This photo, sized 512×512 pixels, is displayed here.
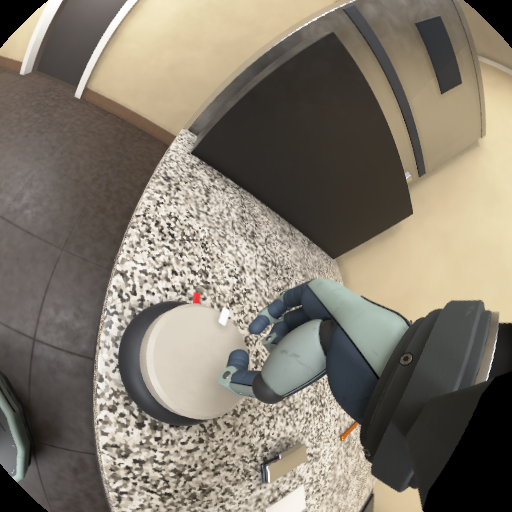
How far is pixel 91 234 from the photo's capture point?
0.852 m

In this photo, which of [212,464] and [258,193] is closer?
[212,464]

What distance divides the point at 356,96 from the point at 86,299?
123.8 cm

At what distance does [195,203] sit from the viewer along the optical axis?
0.306 metres

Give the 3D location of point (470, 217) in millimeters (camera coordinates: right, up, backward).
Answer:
(808, 145, -421)

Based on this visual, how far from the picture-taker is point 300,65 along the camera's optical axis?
22.8 cm

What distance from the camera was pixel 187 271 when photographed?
236 mm

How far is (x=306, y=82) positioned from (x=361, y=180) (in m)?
0.295

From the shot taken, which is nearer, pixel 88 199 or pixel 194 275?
pixel 194 275

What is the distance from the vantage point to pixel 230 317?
25.2cm

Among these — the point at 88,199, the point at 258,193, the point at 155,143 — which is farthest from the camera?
the point at 155,143

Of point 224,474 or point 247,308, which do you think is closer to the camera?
point 224,474

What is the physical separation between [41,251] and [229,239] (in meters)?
1.062

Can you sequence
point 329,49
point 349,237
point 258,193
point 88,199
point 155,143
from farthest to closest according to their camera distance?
1. point 155,143
2. point 88,199
3. point 349,237
4. point 258,193
5. point 329,49

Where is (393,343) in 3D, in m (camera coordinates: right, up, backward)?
(0.043, -0.027, -0.047)

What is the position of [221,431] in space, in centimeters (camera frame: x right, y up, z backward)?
(-3.8, -19.1, -15.4)

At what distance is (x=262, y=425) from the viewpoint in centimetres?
19.1

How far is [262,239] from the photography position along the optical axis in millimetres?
411

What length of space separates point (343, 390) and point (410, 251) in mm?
782

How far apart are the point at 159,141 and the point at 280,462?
2335 mm

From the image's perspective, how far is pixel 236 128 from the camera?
33.2 centimetres

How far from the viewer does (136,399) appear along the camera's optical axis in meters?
0.113

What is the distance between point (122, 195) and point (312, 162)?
4.210 ft
